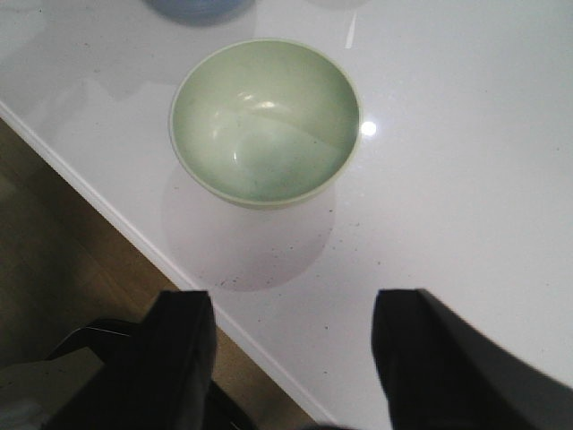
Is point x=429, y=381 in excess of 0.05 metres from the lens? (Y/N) Y
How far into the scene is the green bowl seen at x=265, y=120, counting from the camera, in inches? 14.1 inches, roughly.
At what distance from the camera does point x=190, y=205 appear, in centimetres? Its depth is about 35.0 centimetres.
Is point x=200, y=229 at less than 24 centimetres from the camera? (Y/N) N
